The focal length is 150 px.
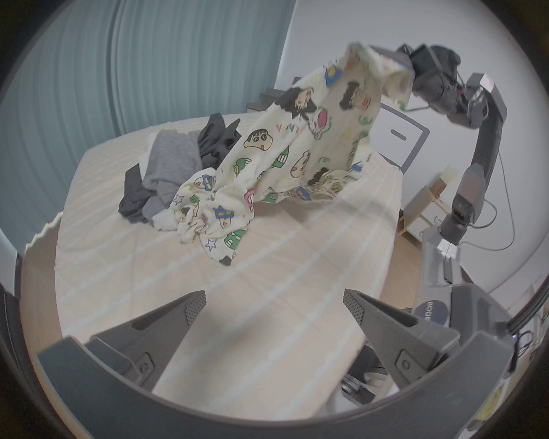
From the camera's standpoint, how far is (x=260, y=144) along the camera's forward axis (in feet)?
0.692

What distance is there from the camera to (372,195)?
576mm

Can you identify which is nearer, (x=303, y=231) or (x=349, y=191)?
(x=303, y=231)

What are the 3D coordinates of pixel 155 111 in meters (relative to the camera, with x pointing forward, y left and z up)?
(0.820, 0.959, 0.873)

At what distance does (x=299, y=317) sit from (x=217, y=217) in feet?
0.788

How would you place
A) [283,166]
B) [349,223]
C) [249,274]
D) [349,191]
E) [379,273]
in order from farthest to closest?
[349,191] > [349,223] > [379,273] > [249,274] > [283,166]

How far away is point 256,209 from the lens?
383mm

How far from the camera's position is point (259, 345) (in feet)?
0.617

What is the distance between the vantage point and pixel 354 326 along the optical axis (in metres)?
0.226

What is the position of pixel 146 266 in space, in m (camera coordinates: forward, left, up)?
(0.228, 0.251, -0.092)

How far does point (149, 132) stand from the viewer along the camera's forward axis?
25.18 inches

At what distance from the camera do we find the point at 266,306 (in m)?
0.233

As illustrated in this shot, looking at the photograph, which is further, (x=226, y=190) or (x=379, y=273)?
(x=379, y=273)

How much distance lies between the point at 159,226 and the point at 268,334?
0.981 feet

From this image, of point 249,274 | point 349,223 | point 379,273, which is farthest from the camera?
point 349,223

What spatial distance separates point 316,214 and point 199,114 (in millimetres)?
1473

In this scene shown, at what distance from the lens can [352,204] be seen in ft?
1.608

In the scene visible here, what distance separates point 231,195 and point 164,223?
163 mm

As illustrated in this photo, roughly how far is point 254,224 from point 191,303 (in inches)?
10.95

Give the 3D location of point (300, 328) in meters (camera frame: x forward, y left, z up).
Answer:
(0.215, -0.044, -0.185)

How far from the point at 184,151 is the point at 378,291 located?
54.7 centimetres

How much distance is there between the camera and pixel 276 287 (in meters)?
0.260

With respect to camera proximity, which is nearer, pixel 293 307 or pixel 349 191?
pixel 293 307
